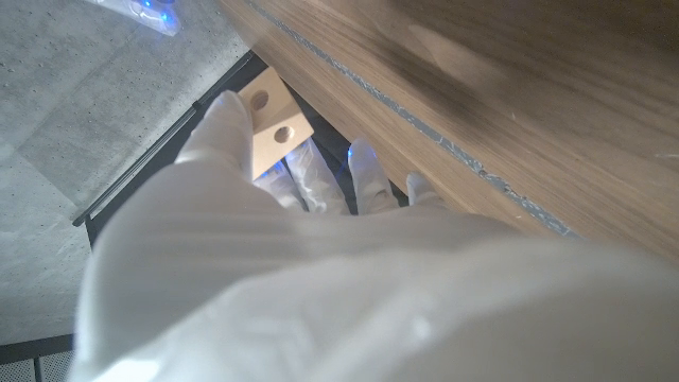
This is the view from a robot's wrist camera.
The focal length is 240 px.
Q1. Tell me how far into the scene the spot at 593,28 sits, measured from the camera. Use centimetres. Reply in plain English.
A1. It's 9.3 centimetres away.

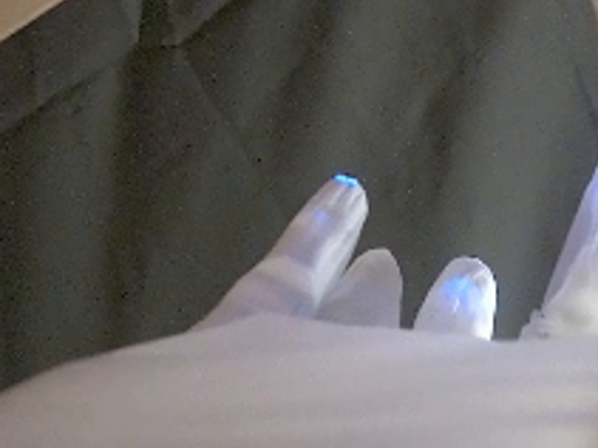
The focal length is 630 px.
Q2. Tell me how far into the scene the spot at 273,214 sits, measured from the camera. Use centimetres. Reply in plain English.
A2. It's 58.1 centimetres away.

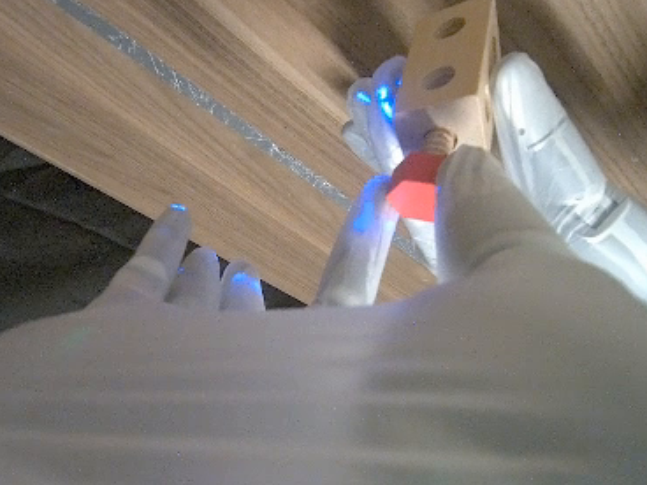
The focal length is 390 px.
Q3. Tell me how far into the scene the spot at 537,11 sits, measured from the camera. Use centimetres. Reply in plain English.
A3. It's 25.8 centimetres away.

